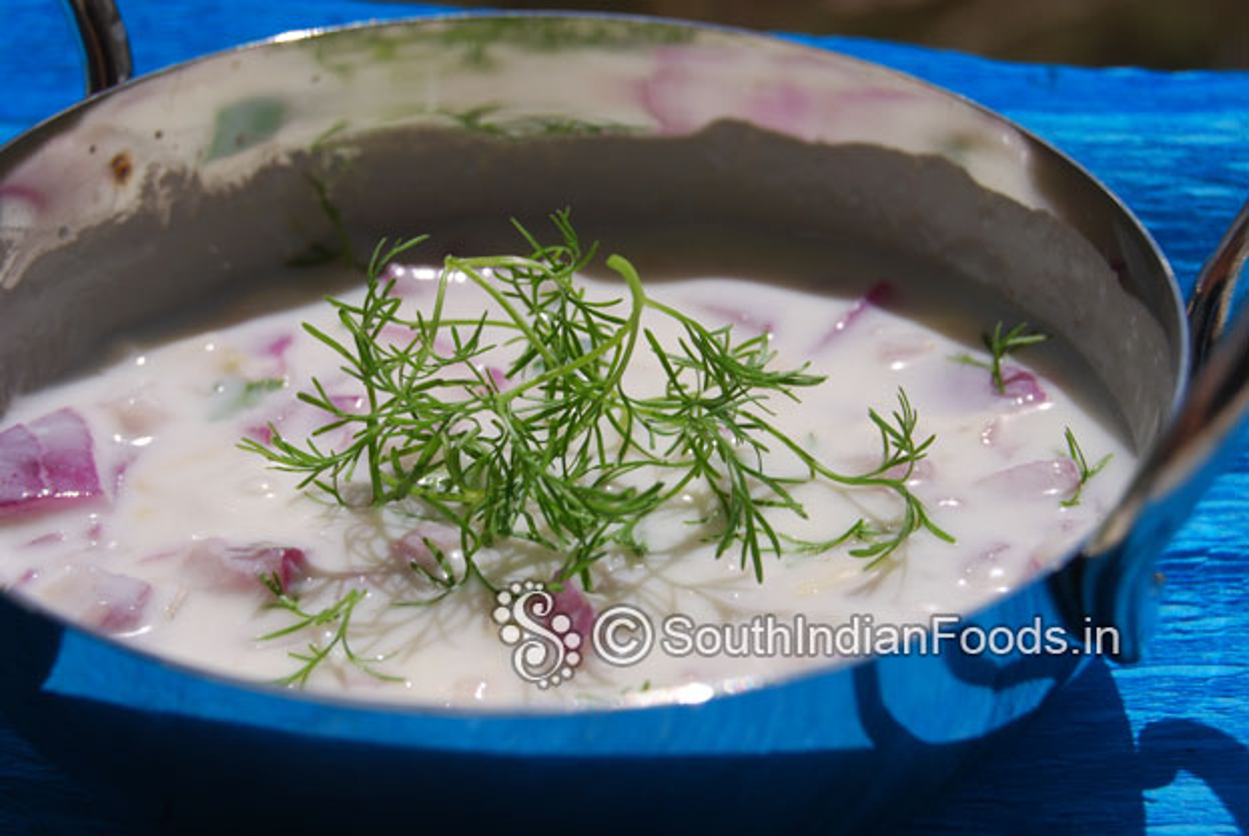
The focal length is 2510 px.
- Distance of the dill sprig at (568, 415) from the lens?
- 277 mm.
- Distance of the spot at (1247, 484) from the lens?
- 308 mm.
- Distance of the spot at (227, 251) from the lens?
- 342 mm.
